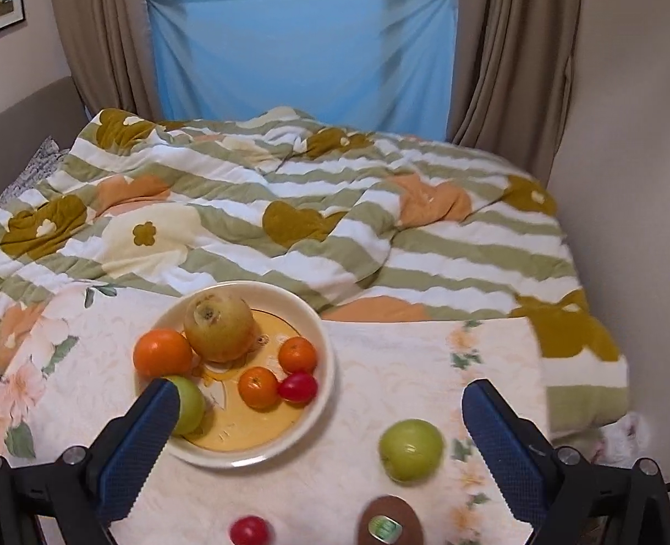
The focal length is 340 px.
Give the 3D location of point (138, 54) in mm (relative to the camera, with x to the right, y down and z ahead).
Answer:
(-814, -941, 1032)

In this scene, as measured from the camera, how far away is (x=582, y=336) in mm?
446

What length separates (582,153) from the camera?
85.6 centimetres

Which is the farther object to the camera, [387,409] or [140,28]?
[140,28]

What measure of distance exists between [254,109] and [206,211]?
2.830ft

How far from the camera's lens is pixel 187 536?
0.202m

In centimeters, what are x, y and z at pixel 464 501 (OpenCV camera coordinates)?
(11.8, 19.9, 23.3)

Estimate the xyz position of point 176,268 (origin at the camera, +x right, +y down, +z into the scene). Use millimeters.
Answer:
(-346, -12, 687)

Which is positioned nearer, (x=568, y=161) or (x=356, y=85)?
(x=568, y=161)

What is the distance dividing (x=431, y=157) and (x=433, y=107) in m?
0.426

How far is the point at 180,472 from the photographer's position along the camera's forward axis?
0.801 feet

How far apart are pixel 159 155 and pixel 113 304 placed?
61.5cm

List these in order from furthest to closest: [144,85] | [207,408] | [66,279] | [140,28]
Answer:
[144,85]
[140,28]
[66,279]
[207,408]

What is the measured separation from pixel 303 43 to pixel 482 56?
707mm

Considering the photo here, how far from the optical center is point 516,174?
0.994m

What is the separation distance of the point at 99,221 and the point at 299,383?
2.701 ft

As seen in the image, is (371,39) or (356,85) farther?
(356,85)

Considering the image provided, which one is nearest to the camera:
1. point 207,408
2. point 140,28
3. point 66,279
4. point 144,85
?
point 207,408

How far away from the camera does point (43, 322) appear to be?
1.134 ft

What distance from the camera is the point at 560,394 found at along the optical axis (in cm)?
41.2

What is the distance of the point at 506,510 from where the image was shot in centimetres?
22.0

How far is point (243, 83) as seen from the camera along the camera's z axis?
51.20 inches

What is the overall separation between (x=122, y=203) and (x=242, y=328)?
0.770 m
